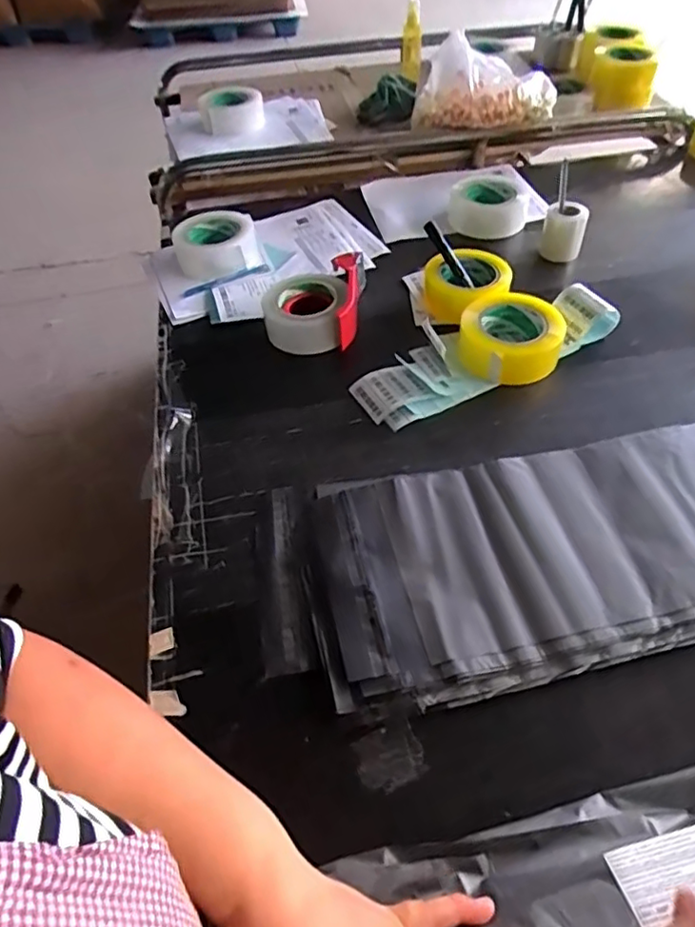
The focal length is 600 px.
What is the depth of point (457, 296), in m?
0.80
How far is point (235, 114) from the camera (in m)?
1.06
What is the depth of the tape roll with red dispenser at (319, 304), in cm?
81.2
